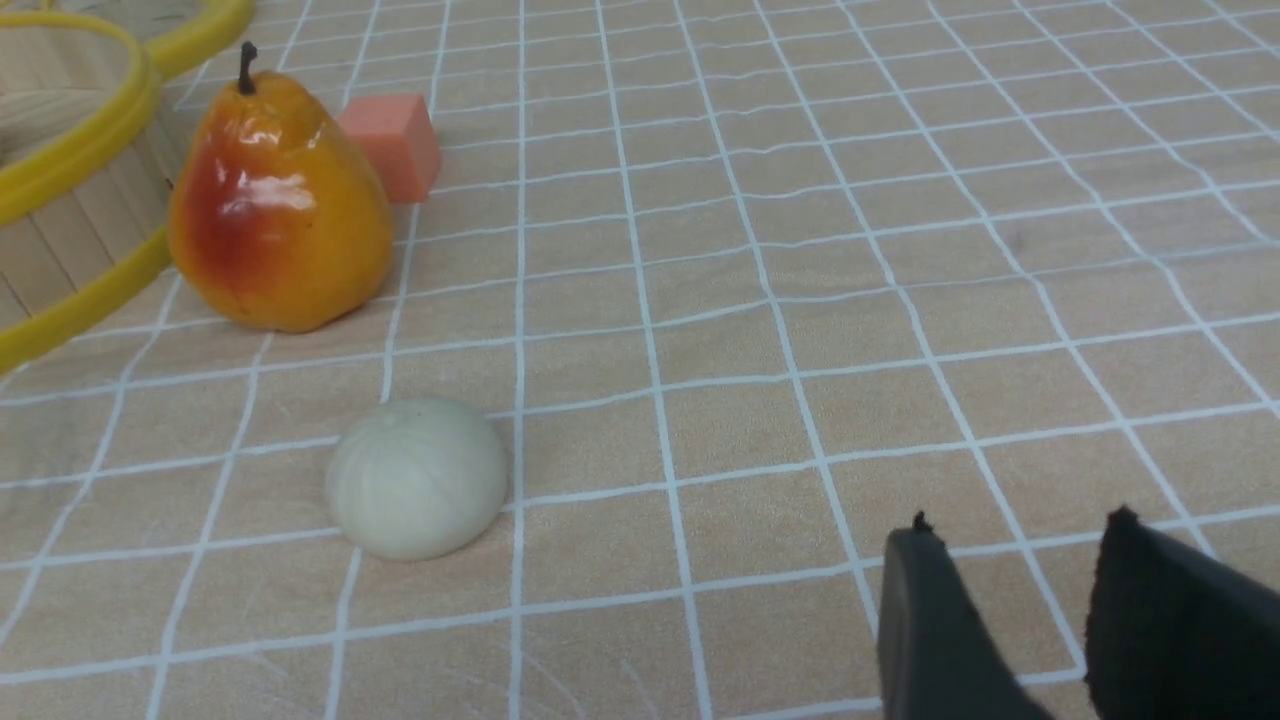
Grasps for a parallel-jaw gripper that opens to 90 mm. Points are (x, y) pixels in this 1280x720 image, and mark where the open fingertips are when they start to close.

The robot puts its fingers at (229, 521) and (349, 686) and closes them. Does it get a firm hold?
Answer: No

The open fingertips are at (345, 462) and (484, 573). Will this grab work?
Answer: Yes

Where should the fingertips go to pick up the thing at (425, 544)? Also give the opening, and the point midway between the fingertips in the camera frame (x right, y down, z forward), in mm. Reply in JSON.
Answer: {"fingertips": [[302, 552], [543, 454]], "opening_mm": 75, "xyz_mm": [-70, 38, 275]}

